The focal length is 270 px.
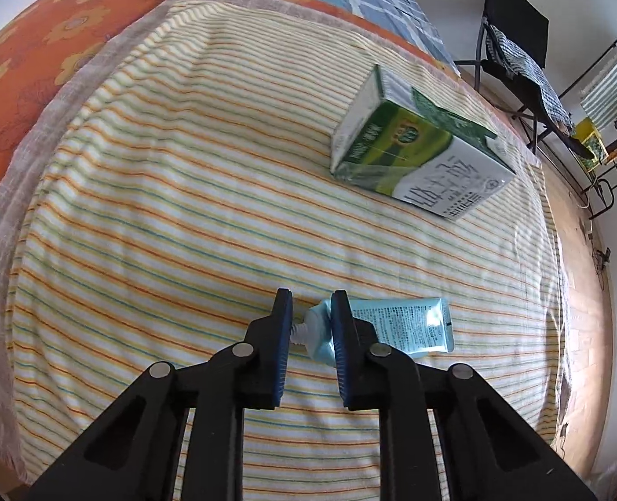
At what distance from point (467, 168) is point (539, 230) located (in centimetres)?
24.8

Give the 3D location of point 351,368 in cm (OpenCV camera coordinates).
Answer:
(1.2, 3.4, 7.3)

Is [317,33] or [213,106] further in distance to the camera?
[317,33]

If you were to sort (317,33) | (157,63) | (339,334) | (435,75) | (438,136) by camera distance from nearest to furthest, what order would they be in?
(339,334), (438,136), (157,63), (317,33), (435,75)

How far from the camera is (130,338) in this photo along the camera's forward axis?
98 mm

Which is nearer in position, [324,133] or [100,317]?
[100,317]

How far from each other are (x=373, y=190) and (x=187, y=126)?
124 millimetres

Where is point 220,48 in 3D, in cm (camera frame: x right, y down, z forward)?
(-7.3, -16.4, 16.8)

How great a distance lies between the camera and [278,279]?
0.432 ft

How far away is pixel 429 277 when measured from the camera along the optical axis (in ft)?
0.541

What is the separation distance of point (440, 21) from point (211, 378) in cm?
186.0

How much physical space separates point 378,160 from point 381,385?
112 millimetres

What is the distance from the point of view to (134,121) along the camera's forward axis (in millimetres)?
127

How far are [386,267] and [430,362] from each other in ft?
0.222

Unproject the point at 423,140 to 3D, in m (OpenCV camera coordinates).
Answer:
(0.058, -0.054, 0.119)

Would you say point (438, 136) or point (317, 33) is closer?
point (438, 136)

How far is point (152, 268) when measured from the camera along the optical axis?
111 millimetres

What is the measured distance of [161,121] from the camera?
133mm

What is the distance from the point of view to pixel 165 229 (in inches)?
4.67

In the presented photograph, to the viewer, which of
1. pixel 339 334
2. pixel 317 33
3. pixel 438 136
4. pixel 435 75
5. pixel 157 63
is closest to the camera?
pixel 339 334

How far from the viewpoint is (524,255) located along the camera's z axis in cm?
22.4

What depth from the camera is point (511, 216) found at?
0.766 feet

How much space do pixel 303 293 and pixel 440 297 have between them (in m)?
0.095
